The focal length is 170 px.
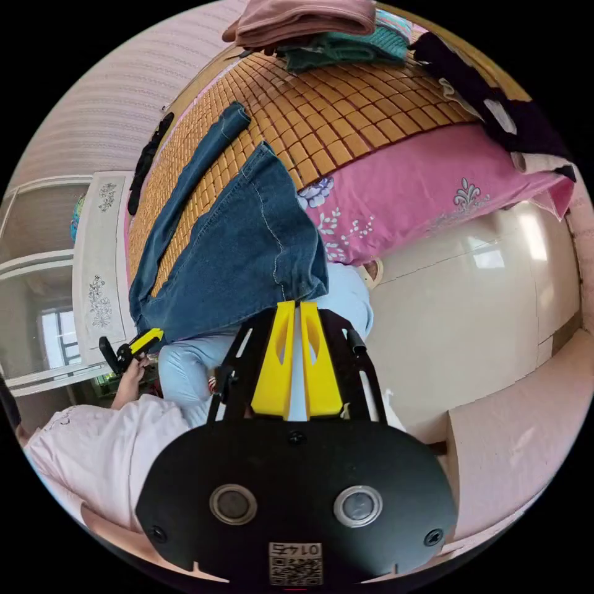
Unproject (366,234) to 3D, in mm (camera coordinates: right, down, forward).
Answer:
(81, -80, 185)

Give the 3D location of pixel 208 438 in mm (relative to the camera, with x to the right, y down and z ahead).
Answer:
(-28, 44, 41)

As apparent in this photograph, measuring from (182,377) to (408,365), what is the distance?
807mm

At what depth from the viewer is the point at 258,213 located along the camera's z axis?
214 millimetres

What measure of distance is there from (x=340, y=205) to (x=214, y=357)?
626 millimetres

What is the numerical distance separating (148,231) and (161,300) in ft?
1.220

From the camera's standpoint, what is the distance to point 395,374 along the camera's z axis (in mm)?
613

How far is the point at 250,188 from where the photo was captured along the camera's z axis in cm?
21.1

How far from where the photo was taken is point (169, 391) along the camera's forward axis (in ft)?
1.329

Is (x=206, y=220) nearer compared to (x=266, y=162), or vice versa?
(x=266, y=162)

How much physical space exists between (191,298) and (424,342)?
75.3 centimetres

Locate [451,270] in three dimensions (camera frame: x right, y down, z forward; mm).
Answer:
(532, -112, 453)

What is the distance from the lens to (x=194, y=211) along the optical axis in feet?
1.026

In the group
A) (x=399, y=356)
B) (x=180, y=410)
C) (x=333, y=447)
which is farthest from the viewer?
(x=399, y=356)

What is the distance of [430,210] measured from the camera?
14.4 cm

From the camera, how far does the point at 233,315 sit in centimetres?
28.4

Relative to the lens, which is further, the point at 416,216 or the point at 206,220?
the point at 206,220

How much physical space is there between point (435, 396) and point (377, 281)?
0.550m

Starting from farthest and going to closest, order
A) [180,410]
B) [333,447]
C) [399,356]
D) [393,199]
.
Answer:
[399,356], [180,410], [393,199], [333,447]

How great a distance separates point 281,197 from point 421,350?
2.235ft

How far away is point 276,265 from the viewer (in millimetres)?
209

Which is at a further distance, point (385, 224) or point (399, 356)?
point (399, 356)

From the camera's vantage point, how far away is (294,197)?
0.593 ft
